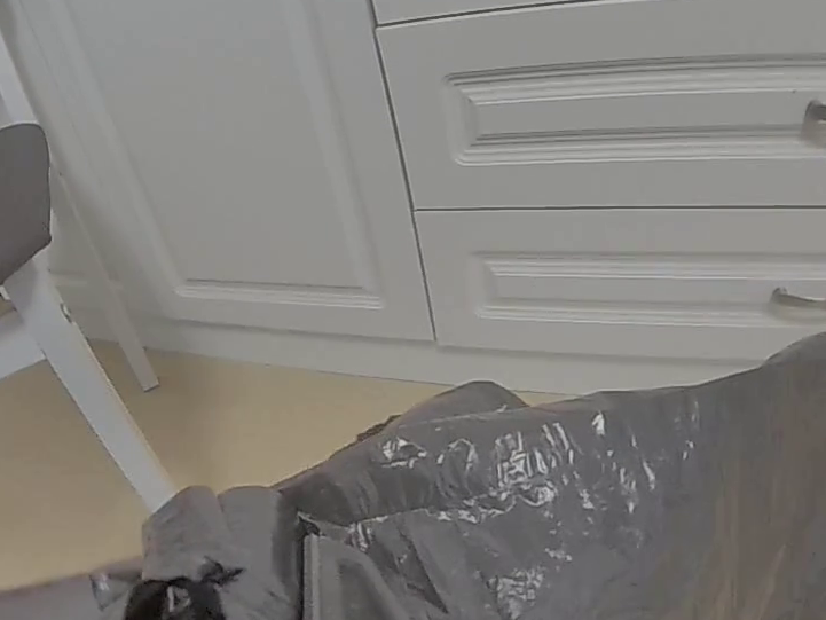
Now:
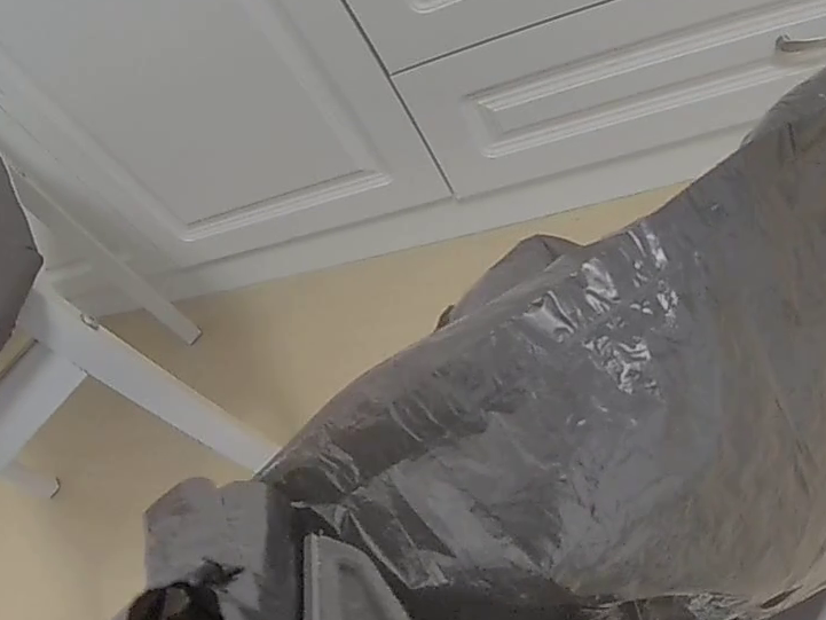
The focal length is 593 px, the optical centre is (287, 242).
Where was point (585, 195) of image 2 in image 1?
[556, 380]
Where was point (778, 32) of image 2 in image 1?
[778, 283]
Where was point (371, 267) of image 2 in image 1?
[338, 382]
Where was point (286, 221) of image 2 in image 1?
[277, 310]
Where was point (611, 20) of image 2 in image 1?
[626, 226]
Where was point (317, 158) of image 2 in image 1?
[325, 262]
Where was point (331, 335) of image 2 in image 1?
[278, 429]
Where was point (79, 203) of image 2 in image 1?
[99, 221]
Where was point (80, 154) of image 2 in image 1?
[118, 177]
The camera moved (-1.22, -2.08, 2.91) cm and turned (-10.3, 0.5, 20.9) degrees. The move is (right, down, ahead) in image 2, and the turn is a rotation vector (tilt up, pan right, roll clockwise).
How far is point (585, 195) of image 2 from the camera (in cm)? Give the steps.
Match in image 1: (556, 380)
Lens distortion: too large to triangulate
Depth ≈ 61.6 cm
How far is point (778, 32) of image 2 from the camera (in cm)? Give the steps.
Match in image 1: (778, 283)
Lens distortion: too large to triangulate
Depth ≈ 40.9 cm
